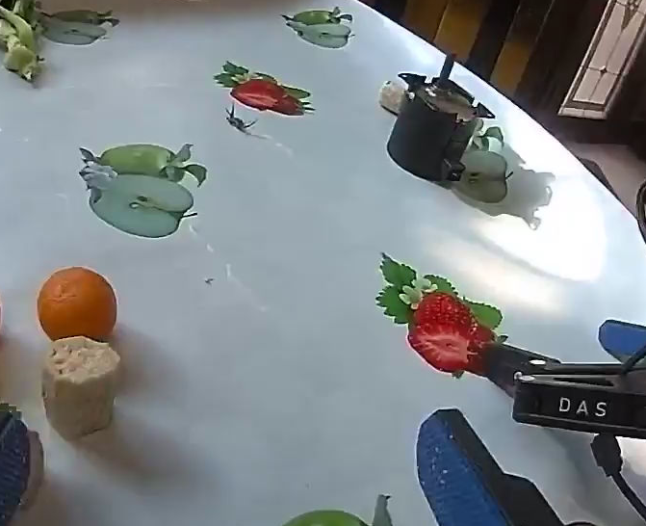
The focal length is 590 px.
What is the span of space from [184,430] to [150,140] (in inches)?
8.53

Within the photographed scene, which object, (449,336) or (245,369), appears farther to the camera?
(449,336)

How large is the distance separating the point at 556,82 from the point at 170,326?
2.546 m

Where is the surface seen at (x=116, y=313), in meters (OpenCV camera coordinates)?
(-0.094, 0.023, 0.260)

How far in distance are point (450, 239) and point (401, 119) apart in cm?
10.3

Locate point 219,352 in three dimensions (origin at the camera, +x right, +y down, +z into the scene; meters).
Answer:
(-0.046, 0.040, 0.264)

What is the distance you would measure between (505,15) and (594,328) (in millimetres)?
1310

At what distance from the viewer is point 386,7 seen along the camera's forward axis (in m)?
1.493

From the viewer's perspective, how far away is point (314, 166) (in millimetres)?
406

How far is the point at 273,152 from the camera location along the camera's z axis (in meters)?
0.405

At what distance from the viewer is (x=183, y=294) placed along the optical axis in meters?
0.283

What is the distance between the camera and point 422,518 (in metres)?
0.231

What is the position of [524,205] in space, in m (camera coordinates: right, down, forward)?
(0.157, -0.043, 0.439)

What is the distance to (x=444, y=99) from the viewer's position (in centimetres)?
42.4

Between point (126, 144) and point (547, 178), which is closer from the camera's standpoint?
point (126, 144)

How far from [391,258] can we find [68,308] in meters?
0.194

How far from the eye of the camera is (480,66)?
152.3cm

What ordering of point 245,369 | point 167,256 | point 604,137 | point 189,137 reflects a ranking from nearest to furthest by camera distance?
1. point 245,369
2. point 167,256
3. point 189,137
4. point 604,137

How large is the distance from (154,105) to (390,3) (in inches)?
49.51

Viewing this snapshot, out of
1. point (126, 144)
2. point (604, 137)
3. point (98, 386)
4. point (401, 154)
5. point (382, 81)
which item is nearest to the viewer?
point (98, 386)

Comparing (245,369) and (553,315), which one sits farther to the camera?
(553,315)

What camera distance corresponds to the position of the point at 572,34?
2.257 m

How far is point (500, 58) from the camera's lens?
154.3 cm
